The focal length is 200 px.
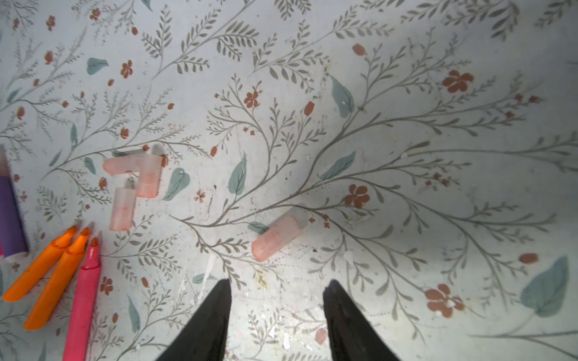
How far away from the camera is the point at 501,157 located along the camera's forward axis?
0.118m

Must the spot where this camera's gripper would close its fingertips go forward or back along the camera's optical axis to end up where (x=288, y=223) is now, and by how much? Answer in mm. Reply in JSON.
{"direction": "forward", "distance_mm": 55}

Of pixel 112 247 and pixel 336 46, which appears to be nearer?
pixel 336 46

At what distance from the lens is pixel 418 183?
128 millimetres

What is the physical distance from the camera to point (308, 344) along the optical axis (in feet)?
0.465

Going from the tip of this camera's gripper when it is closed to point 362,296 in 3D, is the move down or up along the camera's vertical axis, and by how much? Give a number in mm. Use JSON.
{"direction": "down", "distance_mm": 24}

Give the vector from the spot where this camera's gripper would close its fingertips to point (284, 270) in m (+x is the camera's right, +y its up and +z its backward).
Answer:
(0.005, -0.015, -0.055)

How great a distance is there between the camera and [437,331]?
12.2 centimetres

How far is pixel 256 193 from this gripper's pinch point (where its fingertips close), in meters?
0.076

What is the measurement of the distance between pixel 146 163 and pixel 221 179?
68 millimetres

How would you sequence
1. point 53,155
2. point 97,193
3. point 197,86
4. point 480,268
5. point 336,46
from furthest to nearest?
point 53,155 → point 97,193 → point 197,86 → point 336,46 → point 480,268

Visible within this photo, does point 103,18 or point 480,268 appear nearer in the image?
point 480,268

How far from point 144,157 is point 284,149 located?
12.2 centimetres

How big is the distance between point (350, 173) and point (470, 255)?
0.266 feet

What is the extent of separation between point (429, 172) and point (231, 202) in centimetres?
14.0

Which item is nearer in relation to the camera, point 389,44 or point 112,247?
point 389,44

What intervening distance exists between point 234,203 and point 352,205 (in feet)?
0.295

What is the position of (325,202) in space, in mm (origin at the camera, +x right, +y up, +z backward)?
(33, -17, -144)

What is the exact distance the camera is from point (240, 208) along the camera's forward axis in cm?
16.1

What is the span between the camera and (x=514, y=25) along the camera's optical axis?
11.9cm

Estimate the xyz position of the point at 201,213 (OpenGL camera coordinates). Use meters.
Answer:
(-0.065, -0.029, -0.171)

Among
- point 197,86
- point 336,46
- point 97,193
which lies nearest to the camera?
point 336,46

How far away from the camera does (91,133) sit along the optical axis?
0.212m

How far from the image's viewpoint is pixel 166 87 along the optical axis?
18.8 cm

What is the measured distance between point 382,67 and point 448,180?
80 mm

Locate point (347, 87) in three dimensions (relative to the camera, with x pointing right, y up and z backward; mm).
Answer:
(49, 59, -144)

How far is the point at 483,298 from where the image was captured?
117mm
